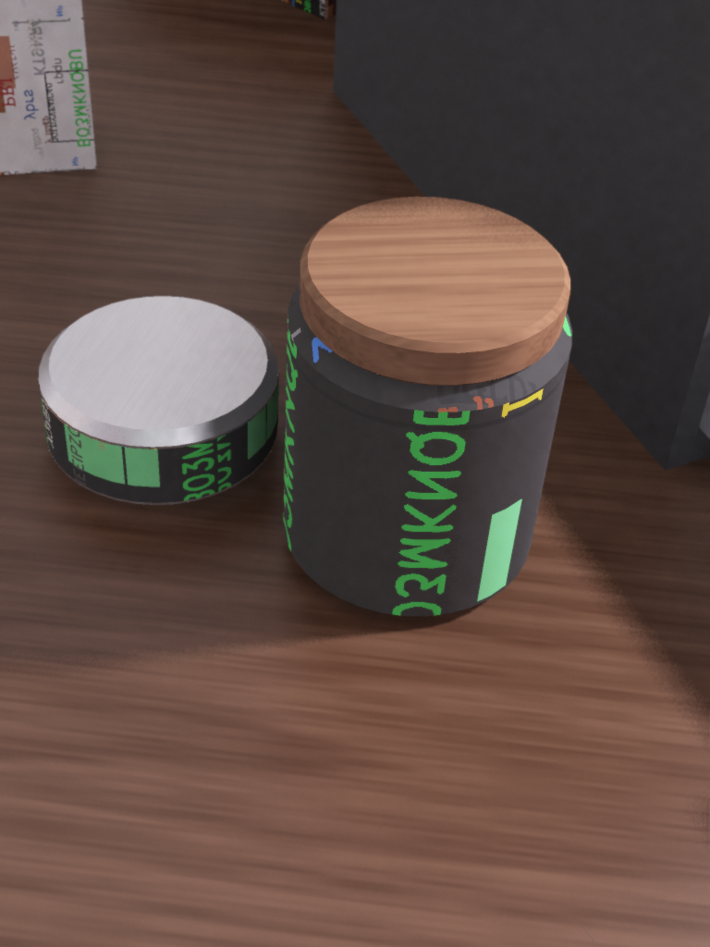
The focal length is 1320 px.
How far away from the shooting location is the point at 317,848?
36.8 cm

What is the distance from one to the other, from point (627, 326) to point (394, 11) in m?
0.215

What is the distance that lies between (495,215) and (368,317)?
68 millimetres

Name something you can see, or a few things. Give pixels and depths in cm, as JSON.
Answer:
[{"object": "jar", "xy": [422, 401], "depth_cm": 36.6}]

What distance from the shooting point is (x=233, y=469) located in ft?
1.515

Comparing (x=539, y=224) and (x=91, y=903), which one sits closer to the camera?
(x=91, y=903)

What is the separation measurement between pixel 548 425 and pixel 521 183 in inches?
6.93

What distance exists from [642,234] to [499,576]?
0.449 ft

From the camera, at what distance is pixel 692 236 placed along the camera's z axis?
44.2 centimetres

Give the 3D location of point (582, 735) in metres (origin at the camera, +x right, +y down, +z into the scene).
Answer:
(0.069, 0.080, 0.401)

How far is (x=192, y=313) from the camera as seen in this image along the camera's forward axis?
0.490 m

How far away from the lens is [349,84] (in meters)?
0.678

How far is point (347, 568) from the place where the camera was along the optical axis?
16.45 inches

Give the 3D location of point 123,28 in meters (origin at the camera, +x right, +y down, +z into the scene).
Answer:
(-0.131, -0.251, 0.744)

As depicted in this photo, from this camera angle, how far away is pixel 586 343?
52.2 centimetres

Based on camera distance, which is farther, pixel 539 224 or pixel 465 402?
pixel 539 224

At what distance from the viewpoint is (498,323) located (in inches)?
14.35

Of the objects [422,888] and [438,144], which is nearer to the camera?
[422,888]
